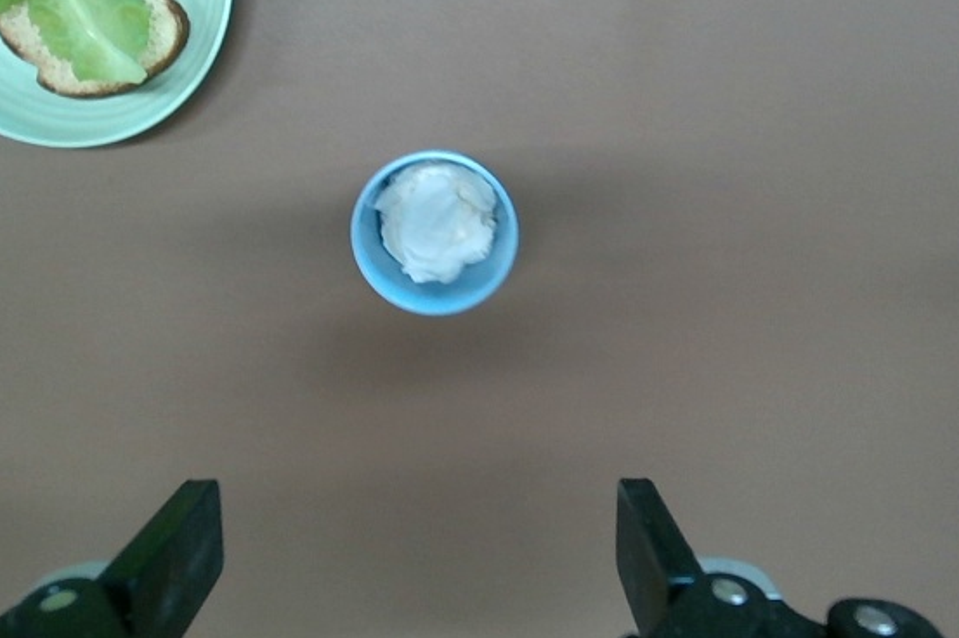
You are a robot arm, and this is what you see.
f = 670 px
Query: would 0.3m of forward travel leave the gripper short of the blue cup
(Y/N)
Result: N.
Query: Up or down in my own frame, to aim at the blue cup?
Result: up
